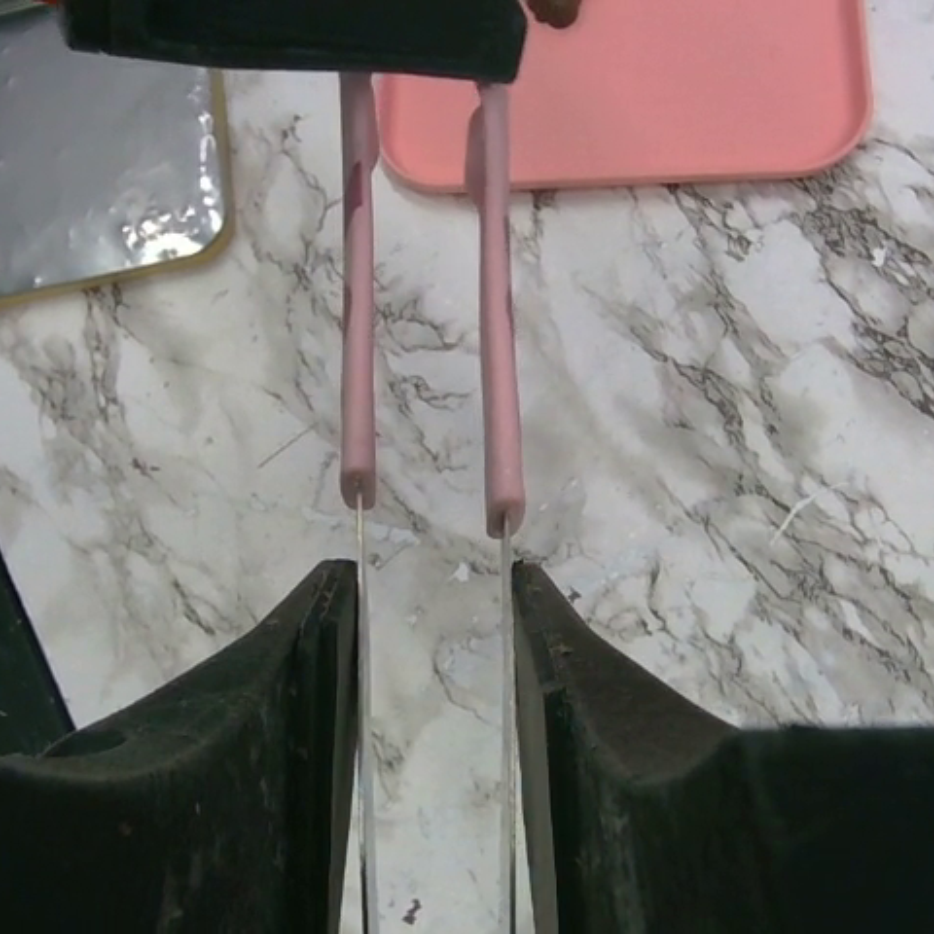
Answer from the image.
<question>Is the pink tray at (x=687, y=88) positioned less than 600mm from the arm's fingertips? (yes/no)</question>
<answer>Yes.</answer>
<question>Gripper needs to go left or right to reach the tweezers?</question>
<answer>Right.</answer>
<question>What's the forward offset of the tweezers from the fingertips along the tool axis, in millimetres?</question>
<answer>About 8mm.</answer>
